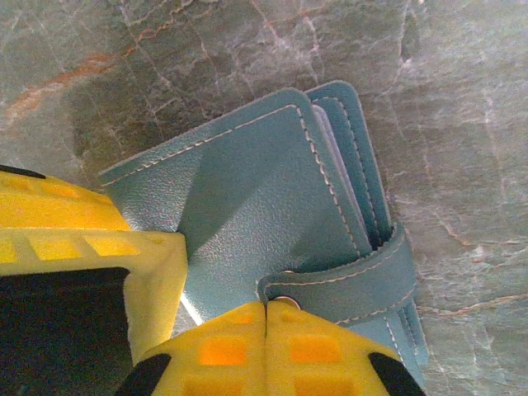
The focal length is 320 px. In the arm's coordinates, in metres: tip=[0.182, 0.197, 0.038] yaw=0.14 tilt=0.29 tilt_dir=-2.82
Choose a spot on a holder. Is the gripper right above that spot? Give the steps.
Holder: pixel (248, 182)
Spot straight below the gripper: (288, 260)
Offset right in the picture ~ -0.008 m
Offset up in the picture ~ 0.038 m
Picture right, in the arm's axes = (cos(yaw), sin(yaw)) = (cos(0.14), sin(0.14)) = (0.990, 0.140)
Picture up, in the arm's axes = (-sin(yaw), cos(yaw)) = (-0.140, 0.990)
Move = offset right * picture right + offset up * picture up = -0.008 * (0.990, 0.140) + 0.038 * (-0.140, 0.990) = (-0.013, 0.036) m
New position = tip + move = (0.182, 0.197) + (-0.013, 0.036) = (0.169, 0.233) m
Length of the move = sqrt((-0.013)**2 + 0.036**2) = 0.038 m
Lined up (within 0.02 m)? 0.038 >= 0.02, so no
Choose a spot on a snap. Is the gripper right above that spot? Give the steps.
Snap: pixel (285, 303)
Spot straight below the gripper: (288, 260)
Offset right in the picture ~ 0.005 m
Offset up in the picture ~ 0.007 m (measured parallel to the ground, though from here the point appears below the landing spot)
Picture right, in the arm's axes = (cos(yaw), sin(yaw)) = (cos(0.14), sin(0.14)) = (0.990, 0.140)
Picture up, in the arm's axes = (-sin(yaw), cos(yaw)) = (-0.140, 0.990)
Move = offset right * picture right + offset up * picture up = 0.005 * (0.990, 0.140) + 0.007 * (-0.140, 0.990) = (0.004, 0.008) m
New position = tip + move = (0.182, 0.197) + (0.004, 0.008) = (0.186, 0.205) m
Length of the move = sqrt(0.004**2 + 0.008**2) = 0.009 m
Lined up (within 0.02 m)? 0.009 < 0.02, so yes
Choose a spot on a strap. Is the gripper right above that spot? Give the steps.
Strap: pixel (355, 281)
Spot straight below the gripper: (288, 260)
Offset right in the picture ~ 0.022 m
Offset up in the picture ~ 0.014 m (measured parallel to the ground, though from here the point appears below the landing spot)
Picture right, in the arm's axes = (cos(yaw), sin(yaw)) = (cos(0.14), sin(0.14)) = (0.990, 0.140)
Picture up, in the arm's axes = (-sin(yaw), cos(yaw)) = (-0.140, 0.990)
Move = offset right * picture right + offset up * picture up = 0.022 * (0.990, 0.140) + 0.014 * (-0.140, 0.990) = (0.020, 0.017) m
New position = tip + move = (0.182, 0.197) + (0.020, 0.017) = (0.202, 0.214) m
Length of the move = sqrt(0.020**2 + 0.017**2) = 0.026 m
Lined up (within 0.02 m)? 0.026 >= 0.02, so no
